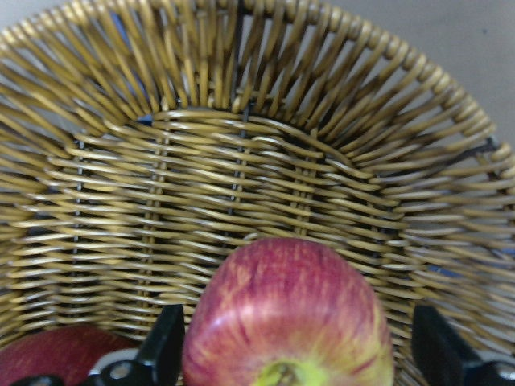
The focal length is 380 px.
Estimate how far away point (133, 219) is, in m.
0.172
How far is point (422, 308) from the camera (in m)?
0.130
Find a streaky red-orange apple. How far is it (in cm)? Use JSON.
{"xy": [286, 315], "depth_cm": 11.1}
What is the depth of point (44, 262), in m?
0.174
